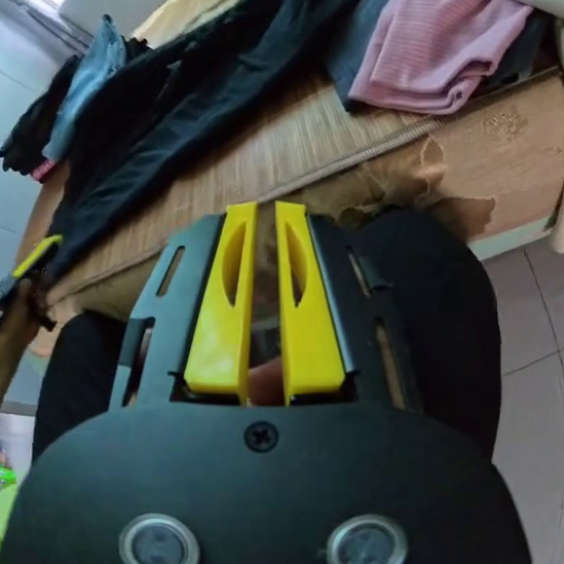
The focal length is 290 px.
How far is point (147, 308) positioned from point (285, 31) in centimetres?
34.2

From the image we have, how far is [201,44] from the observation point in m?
0.328

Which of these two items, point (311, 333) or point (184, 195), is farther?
point (184, 195)

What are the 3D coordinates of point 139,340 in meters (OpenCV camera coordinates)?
(-0.038, 0.017, 0.072)

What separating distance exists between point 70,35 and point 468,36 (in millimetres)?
2586

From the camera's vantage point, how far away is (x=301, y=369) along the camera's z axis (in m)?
0.069

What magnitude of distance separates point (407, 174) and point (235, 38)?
1.165 feet

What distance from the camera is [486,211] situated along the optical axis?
22.4 cm

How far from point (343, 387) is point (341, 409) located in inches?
0.53

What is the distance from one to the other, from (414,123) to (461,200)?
0.263ft

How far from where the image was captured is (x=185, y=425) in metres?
0.053

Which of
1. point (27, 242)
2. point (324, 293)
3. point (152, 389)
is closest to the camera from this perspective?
point (152, 389)

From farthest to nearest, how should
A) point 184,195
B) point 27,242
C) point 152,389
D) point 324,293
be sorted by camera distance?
point 27,242
point 184,195
point 324,293
point 152,389

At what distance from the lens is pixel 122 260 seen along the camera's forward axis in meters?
0.376

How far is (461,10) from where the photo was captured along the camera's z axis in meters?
0.137

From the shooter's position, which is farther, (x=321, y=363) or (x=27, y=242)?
(x=27, y=242)

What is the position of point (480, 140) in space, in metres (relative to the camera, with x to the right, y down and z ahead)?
(0.159, -0.103, 0.176)

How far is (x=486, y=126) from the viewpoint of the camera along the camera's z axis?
0.168 m

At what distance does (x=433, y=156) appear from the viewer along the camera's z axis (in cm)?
19.5

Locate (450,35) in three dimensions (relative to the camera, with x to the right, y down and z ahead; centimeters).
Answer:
(14.2, -18.8, 15.0)

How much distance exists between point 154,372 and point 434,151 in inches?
9.13

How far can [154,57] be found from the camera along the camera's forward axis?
37.2 cm

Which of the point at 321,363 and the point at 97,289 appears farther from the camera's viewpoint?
the point at 97,289
